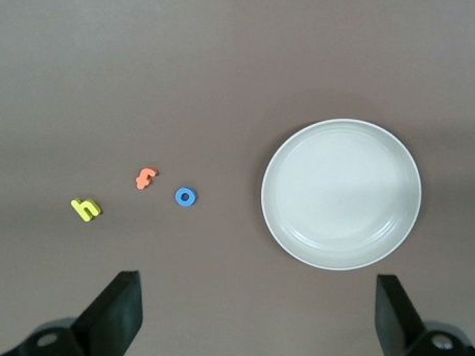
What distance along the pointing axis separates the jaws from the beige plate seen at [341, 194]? That'd be 346 mm.
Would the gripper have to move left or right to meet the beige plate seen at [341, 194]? Right, no doubt.
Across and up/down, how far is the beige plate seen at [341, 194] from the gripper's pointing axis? Go 82 mm to the right and 54 mm down.
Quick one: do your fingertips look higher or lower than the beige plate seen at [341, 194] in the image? In the image, the fingertips appear lower than the beige plate seen at [341, 194].
